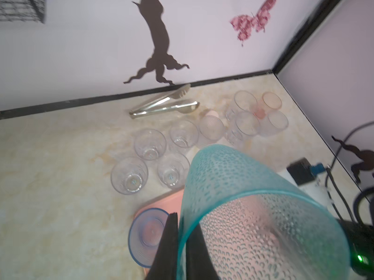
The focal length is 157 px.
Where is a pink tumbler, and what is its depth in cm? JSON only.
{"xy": [271, 101], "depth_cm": 56.7}
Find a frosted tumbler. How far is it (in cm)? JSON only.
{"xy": [211, 129], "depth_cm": 45.0}
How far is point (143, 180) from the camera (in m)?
0.44
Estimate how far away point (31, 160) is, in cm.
42.0
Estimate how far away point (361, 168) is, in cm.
58.6
